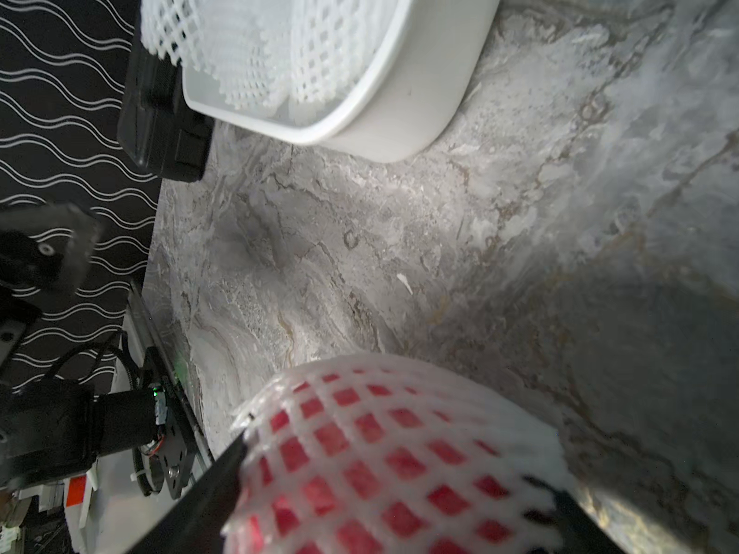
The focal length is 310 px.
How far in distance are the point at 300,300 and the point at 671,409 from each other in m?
0.202

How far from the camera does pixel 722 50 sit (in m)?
0.090

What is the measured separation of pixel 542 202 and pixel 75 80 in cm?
64.4

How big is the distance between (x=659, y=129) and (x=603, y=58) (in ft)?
0.111

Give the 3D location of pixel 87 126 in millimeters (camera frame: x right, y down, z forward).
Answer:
(-427, -214, 487)

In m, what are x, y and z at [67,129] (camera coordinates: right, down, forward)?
(-0.445, -0.203, 0.474)

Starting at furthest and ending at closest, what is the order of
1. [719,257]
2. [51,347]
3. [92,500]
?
[92,500] > [51,347] > [719,257]

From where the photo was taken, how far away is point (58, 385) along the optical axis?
336mm

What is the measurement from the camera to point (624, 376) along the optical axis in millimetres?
102

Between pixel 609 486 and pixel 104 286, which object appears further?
pixel 104 286

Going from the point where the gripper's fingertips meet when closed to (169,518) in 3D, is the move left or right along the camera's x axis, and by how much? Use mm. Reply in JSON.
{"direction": "left", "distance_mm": 44}

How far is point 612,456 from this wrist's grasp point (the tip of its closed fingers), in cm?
7.9

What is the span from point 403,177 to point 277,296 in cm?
13.9

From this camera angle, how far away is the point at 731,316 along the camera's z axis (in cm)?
8.6

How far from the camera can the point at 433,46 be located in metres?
0.113

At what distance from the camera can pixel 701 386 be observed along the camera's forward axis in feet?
0.295

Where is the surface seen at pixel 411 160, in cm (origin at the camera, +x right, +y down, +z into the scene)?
(2.4, -6.0, 17.0)

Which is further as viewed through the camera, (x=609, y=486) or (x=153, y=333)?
(x=153, y=333)

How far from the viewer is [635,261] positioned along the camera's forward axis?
10.2 centimetres

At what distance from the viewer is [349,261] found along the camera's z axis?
0.652 feet

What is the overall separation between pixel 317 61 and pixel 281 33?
0.117 feet

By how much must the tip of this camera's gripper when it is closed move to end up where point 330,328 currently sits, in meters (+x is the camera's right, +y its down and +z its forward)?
(-0.031, -0.018, 0.111)

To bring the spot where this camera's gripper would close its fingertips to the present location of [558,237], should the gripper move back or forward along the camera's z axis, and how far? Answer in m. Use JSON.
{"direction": "forward", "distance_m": 0.023}

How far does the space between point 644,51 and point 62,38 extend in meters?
0.661

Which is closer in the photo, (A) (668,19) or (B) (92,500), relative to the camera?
(A) (668,19)

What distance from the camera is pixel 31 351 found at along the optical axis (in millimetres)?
542

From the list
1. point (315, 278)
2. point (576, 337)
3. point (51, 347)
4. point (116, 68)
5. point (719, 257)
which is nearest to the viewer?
point (719, 257)
